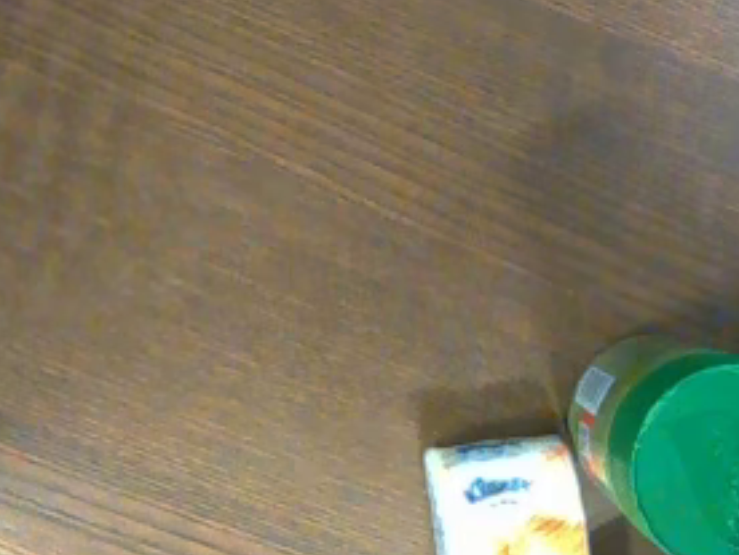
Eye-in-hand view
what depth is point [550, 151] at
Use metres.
0.351 m
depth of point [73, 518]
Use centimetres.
35.4 cm
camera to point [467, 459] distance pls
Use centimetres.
33.9 cm
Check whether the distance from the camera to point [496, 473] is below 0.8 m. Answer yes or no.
yes
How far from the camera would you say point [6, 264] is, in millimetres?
350 mm
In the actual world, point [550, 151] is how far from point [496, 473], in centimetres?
12.9 cm
